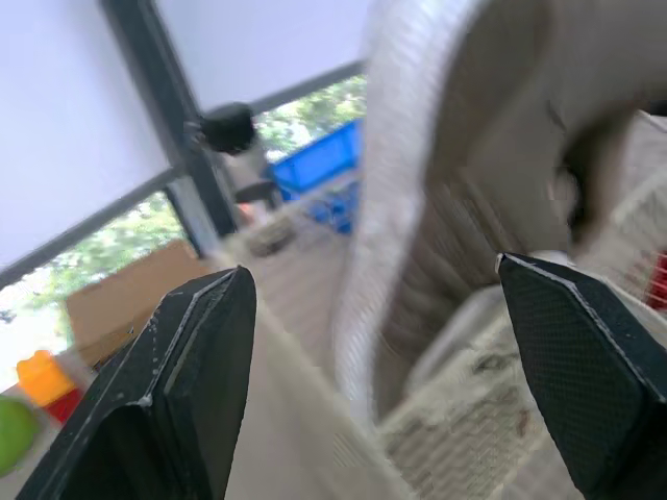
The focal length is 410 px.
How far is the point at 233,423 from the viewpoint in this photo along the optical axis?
76 millimetres

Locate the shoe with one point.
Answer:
(459, 198)

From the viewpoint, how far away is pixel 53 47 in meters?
0.58

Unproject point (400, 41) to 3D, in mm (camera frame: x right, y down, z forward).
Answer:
(18, -55, 110)

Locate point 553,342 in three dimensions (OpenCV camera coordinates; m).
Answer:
(0.041, 0.018, 0.076)

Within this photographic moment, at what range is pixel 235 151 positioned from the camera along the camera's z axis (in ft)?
1.65

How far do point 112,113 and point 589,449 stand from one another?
738 mm

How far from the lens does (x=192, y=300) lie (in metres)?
0.07

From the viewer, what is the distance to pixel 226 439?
0.234 ft

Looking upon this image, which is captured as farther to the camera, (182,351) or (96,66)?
(96,66)

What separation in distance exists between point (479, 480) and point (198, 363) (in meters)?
0.24

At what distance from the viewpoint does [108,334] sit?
1.254ft

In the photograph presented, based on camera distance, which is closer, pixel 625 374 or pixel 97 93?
pixel 625 374

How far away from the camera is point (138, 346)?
65 mm

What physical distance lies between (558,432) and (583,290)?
2.7cm

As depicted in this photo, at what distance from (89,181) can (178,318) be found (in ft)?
2.26

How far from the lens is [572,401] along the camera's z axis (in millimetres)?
71

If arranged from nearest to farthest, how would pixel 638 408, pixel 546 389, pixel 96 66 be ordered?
1. pixel 638 408
2. pixel 546 389
3. pixel 96 66
